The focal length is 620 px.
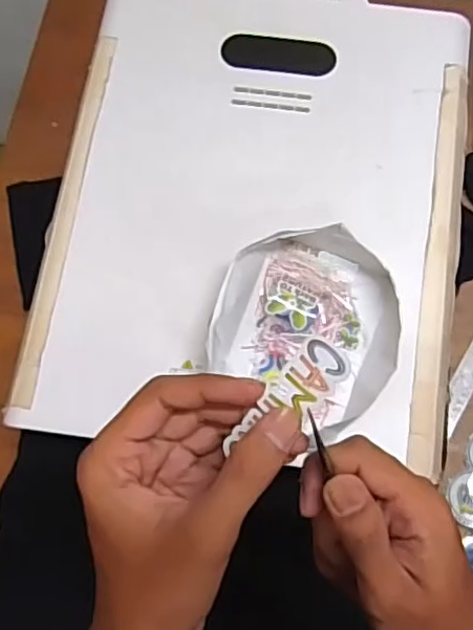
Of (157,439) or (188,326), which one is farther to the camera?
(188,326)

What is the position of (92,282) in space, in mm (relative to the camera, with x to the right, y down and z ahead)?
(-139, -32, 616)

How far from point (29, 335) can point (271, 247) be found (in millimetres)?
246

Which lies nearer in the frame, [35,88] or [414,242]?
[414,242]

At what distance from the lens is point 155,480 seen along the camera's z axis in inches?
11.91

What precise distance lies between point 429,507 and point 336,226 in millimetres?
311

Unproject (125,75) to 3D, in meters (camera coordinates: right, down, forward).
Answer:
(-0.118, -0.255, 0.670)

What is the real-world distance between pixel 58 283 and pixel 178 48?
28.5 cm

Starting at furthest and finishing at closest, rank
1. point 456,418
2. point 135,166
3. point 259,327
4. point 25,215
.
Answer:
point 25,215 → point 456,418 → point 135,166 → point 259,327

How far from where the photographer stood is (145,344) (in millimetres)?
595

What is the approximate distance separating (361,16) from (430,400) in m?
0.418

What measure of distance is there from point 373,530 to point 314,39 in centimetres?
55.3

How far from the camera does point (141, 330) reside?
0.600m

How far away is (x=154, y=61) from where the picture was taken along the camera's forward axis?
2.205 feet

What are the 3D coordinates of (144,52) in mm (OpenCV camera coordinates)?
(-99, -282, 675)

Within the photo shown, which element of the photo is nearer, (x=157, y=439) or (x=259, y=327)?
(x=157, y=439)

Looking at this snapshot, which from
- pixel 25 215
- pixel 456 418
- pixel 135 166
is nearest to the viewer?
pixel 135 166

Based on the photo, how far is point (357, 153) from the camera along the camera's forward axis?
63.5cm

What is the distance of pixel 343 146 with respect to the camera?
2.098ft

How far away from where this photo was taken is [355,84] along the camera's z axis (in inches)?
25.39

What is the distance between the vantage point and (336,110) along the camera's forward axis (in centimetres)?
64.3

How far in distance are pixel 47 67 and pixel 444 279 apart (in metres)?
0.629

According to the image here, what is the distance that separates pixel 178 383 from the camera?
0.916 feet
